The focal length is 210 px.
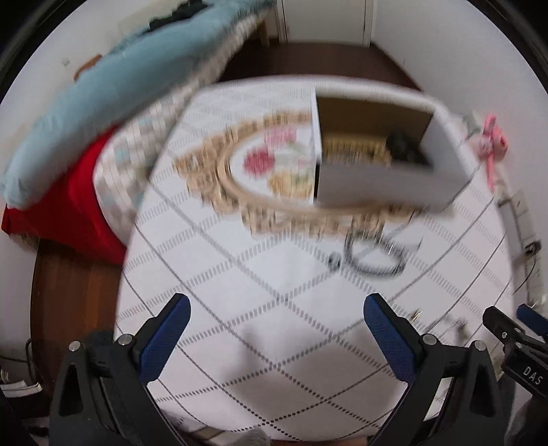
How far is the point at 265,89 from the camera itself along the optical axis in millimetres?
331

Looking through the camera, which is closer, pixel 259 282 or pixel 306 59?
pixel 259 282

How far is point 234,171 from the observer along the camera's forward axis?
0.258m

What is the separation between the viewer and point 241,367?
0.561 feet

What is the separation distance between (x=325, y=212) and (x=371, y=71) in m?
1.605

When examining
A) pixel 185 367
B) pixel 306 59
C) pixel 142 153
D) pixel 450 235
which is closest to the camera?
pixel 185 367

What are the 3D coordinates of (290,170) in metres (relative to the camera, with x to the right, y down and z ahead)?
(0.018, -0.076, 0.249)

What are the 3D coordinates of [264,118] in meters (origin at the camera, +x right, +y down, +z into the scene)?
(-0.019, -0.180, 0.295)

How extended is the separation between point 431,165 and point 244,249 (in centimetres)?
26.6

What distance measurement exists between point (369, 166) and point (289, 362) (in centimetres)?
19.1

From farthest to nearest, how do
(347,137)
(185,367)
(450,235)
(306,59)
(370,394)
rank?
(306,59)
(347,137)
(450,235)
(185,367)
(370,394)

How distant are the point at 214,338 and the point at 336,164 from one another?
0.652ft

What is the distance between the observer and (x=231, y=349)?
0.179 m

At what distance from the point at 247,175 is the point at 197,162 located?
8.5 centimetres

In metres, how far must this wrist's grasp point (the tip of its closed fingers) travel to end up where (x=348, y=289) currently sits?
0.094

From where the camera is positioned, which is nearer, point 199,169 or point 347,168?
point 347,168

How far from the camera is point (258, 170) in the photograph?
254 mm

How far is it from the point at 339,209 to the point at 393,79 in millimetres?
1596

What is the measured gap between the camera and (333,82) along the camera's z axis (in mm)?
326

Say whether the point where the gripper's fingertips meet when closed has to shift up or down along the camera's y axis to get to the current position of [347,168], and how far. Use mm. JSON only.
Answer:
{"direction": "up", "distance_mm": 91}

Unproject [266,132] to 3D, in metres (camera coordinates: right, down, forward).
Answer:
(-0.014, -0.145, 0.280)

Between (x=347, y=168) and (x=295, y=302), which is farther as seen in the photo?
(x=295, y=302)

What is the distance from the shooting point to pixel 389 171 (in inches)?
6.41

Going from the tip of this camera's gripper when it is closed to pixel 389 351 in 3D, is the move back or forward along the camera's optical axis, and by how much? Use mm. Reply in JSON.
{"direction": "back", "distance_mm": 57}

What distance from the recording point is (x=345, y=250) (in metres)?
0.205

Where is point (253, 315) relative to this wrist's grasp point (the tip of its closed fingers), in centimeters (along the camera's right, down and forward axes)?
(-2.2, 4.4, 6.0)

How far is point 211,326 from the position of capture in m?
0.189
